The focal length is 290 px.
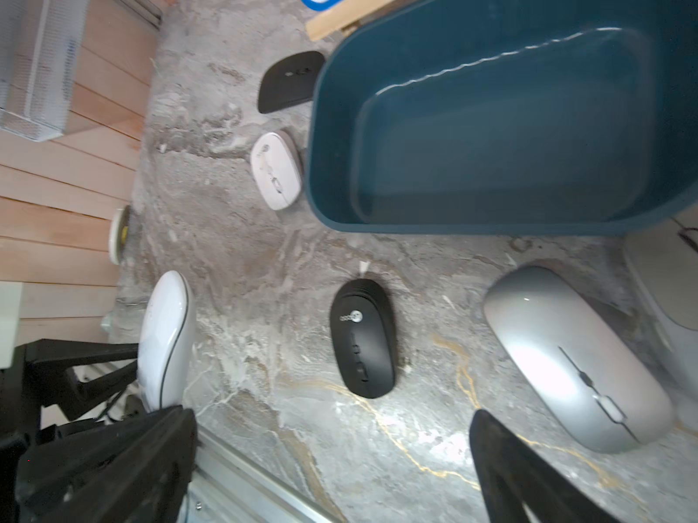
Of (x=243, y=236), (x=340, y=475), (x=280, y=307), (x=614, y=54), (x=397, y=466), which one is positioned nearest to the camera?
(x=614, y=54)

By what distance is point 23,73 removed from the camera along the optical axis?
0.445m

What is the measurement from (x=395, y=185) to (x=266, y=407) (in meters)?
0.274

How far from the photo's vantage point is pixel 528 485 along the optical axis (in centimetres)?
7.1

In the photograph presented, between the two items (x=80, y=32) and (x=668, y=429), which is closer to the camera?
(x=668, y=429)

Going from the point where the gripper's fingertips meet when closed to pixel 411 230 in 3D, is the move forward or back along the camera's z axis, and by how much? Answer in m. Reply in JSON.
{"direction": "forward", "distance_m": 0.110}

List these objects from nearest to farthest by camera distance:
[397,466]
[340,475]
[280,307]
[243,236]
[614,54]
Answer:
[614,54] < [397,466] < [340,475] < [280,307] < [243,236]

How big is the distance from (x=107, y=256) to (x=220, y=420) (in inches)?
19.09

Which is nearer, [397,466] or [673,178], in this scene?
[673,178]

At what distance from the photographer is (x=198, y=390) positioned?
1.333ft

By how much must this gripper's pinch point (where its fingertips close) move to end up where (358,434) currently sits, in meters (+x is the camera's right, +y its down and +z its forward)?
(0.013, 0.103, 0.184)

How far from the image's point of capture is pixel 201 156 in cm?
47.0

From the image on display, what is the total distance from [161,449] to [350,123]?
0.286m

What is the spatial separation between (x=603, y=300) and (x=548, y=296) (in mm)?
34

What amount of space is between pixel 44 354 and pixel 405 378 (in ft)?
0.862

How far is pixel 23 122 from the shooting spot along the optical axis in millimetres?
451

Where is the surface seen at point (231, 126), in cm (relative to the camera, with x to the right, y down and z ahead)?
(-18.2, -19.5, 43.8)

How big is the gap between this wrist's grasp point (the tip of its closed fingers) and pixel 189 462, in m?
0.047

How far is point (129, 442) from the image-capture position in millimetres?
168

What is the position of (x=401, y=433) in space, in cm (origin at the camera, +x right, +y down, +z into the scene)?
(4.5, 14.0, 26.0)

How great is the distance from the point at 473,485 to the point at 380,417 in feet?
0.270

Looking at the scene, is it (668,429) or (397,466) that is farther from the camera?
(397,466)

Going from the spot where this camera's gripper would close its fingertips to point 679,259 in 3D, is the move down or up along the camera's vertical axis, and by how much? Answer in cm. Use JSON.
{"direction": "up", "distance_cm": 5.1}

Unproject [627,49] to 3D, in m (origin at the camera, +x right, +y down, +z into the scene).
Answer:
(0.186, -0.133, 0.207)

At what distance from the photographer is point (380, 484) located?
0.866 ft

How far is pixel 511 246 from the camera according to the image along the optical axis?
23.4 centimetres

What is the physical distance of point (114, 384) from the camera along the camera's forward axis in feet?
0.694
